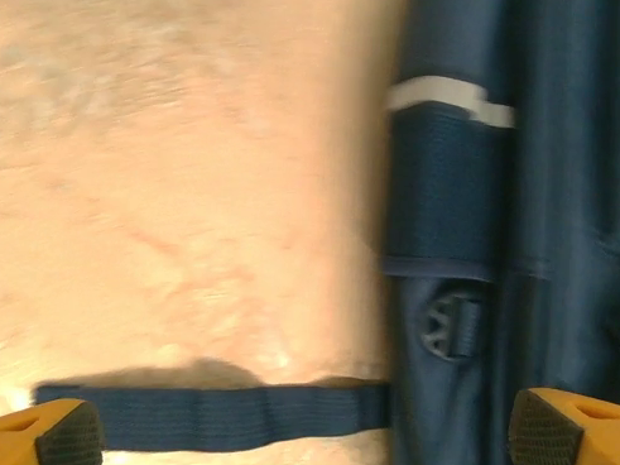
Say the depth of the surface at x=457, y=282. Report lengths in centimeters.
Approx. 21 centimeters.

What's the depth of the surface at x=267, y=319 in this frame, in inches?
Approx. 9 inches.

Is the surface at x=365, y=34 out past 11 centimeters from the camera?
Yes.

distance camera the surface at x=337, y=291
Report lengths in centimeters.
Approx. 24 centimeters.

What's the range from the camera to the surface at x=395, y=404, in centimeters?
Approx. 23 centimeters.

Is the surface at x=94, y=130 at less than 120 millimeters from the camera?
No.

